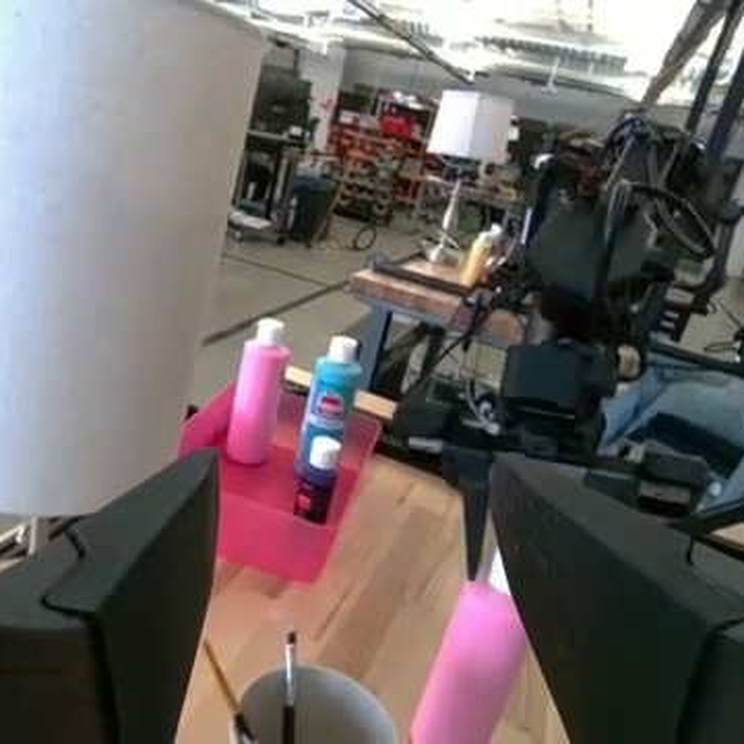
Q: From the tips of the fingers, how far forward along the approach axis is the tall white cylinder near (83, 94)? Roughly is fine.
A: 19 cm
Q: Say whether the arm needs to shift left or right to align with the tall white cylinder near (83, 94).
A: Left
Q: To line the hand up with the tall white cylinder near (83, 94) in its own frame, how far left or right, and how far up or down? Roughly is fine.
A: 10 cm to the left; 7 cm up
